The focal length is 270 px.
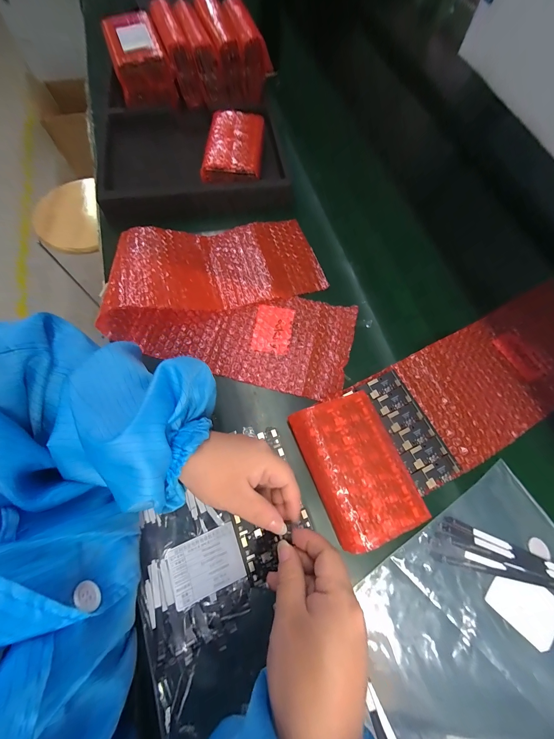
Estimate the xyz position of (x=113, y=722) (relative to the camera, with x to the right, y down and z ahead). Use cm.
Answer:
(-10.2, 22.1, 16.9)

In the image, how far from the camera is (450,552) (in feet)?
0.901

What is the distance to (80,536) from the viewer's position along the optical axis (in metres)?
0.185

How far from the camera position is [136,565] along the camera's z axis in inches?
9.15

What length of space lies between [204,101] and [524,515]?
0.811 metres

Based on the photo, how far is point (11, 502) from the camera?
6.62 inches

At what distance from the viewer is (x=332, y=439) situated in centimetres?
28.5

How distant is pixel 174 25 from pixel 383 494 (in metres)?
0.796

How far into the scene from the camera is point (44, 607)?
0.143m

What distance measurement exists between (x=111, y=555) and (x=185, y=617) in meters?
0.099

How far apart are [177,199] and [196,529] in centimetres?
44.9

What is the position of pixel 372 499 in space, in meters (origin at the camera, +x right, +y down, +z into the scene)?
(0.096, 0.129, 0.269)

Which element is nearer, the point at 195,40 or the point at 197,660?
the point at 197,660

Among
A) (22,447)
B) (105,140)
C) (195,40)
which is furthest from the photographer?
(105,140)

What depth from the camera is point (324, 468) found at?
27.4 centimetres

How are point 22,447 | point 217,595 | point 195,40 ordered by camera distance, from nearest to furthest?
point 22,447
point 217,595
point 195,40

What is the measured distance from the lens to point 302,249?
0.414 m

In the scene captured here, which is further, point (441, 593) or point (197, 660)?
point (441, 593)

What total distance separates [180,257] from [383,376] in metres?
0.316

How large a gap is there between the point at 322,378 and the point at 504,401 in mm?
231

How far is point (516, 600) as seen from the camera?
0.260 meters

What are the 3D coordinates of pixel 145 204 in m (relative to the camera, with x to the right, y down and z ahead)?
(-0.194, -0.243, 0.397)

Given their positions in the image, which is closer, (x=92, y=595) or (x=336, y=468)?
(x=92, y=595)
